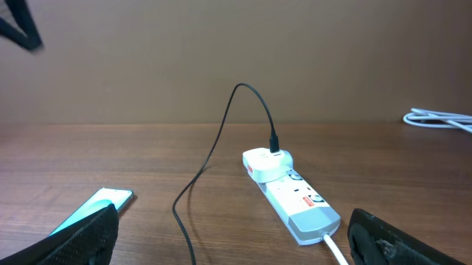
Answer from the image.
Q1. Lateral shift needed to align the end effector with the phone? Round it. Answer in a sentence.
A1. I need to move sideways to line up with the phone, and the move is 8 inches to the left.

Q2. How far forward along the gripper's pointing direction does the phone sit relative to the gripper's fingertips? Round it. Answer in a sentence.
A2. Counting only the direction the gripper points, the phone is ahead of the jaw tips by 9 inches.

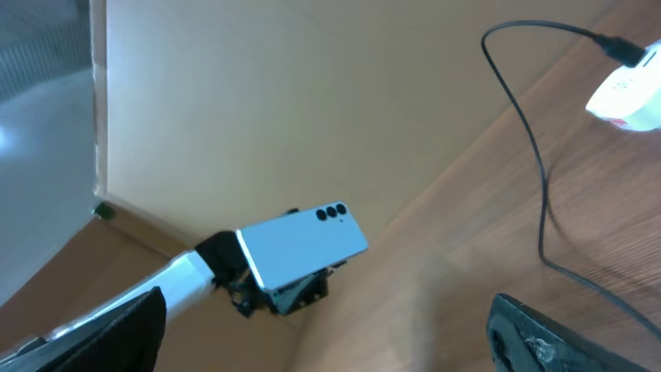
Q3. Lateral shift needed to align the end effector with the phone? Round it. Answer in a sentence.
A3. I need to move sideways to line up with the phone, and the move is 1 inch to the left.

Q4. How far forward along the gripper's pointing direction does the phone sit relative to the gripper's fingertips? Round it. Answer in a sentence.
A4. Counting only the direction the gripper points, the phone is ahead of the jaw tips by 9 inches.

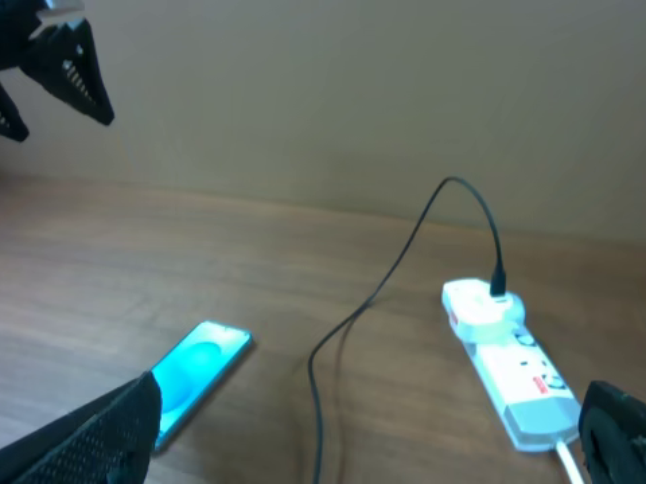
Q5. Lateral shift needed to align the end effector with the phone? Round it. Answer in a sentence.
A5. I need to move sideways to line up with the phone, and the move is 7 inches to the left.

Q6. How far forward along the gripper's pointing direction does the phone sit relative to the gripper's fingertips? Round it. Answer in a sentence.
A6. Counting only the direction the gripper points, the phone is ahead of the jaw tips by 11 inches.

